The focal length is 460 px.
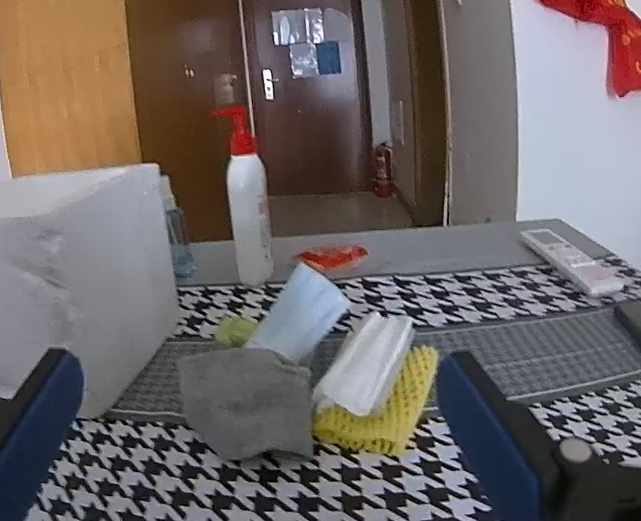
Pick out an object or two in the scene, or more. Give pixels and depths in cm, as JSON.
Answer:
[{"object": "white remote control", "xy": [568, 257], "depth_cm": 48.1}, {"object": "small red-orange packet", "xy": [332, 255], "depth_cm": 53.3}, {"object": "grey folded cloth", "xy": [247, 404], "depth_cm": 27.5}, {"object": "white folded foam sheet", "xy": [367, 359], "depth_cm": 31.9}, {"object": "big white foam box", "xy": [48, 284], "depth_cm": 25.6}, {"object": "light blue face mask", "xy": [302, 310], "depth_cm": 33.6}]

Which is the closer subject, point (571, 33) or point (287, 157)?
point (571, 33)

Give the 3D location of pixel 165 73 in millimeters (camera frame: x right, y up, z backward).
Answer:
(-629, 771, -1713)

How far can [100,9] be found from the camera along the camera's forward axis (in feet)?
4.166

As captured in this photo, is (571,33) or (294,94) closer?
(571,33)

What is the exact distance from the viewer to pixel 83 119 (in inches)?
55.70

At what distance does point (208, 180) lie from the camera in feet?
7.821

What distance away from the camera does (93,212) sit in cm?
29.0

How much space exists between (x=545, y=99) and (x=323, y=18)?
278.8 cm

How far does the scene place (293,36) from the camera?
357.5cm

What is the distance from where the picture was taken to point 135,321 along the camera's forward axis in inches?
13.76

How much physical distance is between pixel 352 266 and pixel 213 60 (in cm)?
246.6

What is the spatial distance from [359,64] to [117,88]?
8.986 feet

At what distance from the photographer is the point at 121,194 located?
1.070ft

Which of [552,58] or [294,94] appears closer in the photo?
[552,58]

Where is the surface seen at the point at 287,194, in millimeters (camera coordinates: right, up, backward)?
(-288, 585, -4076)

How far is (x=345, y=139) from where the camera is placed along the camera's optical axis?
12.793ft

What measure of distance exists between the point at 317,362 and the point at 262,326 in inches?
2.59
